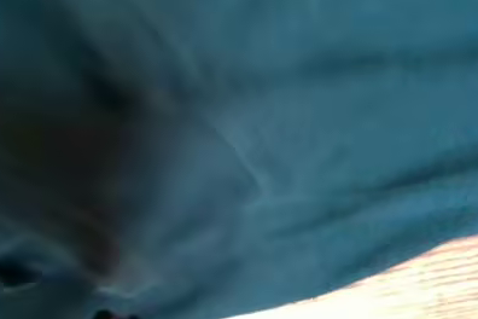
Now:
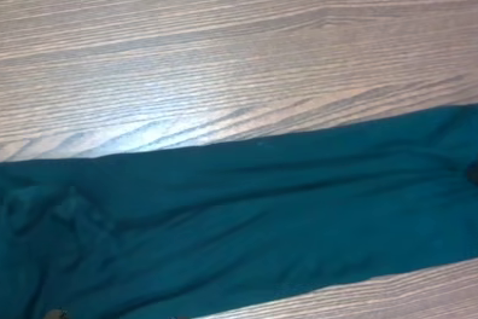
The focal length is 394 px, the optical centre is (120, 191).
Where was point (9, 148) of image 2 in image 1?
out of view
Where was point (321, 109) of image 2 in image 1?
out of view
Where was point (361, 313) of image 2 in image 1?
out of view
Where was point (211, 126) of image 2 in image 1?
out of view
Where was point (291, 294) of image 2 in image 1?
out of view
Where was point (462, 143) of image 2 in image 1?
out of view
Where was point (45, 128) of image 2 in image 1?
out of view
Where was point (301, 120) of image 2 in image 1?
out of view
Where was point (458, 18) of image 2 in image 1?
out of view
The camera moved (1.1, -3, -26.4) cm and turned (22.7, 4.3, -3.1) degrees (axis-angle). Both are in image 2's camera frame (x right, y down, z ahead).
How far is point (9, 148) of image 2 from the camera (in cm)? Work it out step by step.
In image 1: out of view, so can't triangulate
Estimated depth ~ 40.7 cm
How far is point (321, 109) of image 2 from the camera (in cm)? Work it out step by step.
In image 1: out of view, so can't triangulate
Estimated depth ~ 43.8 cm
